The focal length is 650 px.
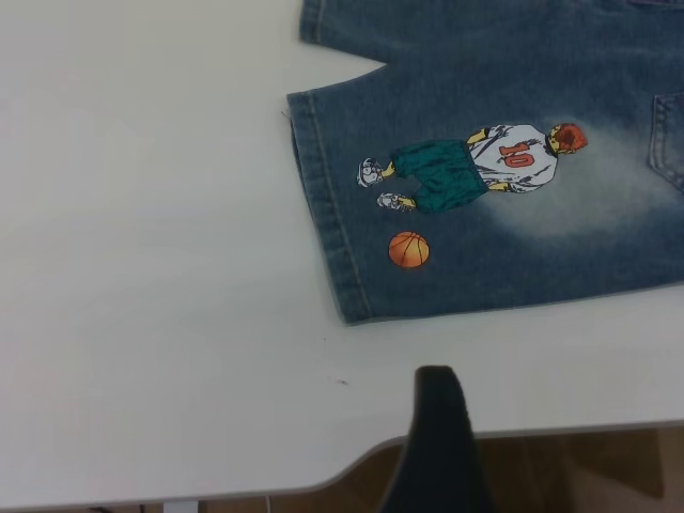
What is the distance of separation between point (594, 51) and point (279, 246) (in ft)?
0.931

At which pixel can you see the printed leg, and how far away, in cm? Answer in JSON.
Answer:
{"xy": [447, 190], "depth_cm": 44.4}

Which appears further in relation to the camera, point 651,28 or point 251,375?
point 651,28

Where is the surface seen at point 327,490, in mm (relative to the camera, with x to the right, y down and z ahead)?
(-11, 122, 355)

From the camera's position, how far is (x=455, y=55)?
503 mm

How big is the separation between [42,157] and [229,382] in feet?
0.734

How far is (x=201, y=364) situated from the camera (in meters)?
0.384

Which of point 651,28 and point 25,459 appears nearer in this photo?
point 25,459

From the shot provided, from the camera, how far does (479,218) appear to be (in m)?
0.432

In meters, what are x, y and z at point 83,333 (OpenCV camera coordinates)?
(-0.158, 0.042, 0.395)

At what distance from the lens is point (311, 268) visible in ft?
1.368

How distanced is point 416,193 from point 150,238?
0.586 ft

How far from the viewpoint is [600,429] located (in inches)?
14.31

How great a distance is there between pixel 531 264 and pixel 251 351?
0.599ft

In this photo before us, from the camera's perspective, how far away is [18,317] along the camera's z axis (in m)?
0.401

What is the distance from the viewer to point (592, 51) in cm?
49.9

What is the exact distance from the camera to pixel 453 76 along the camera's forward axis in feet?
1.619
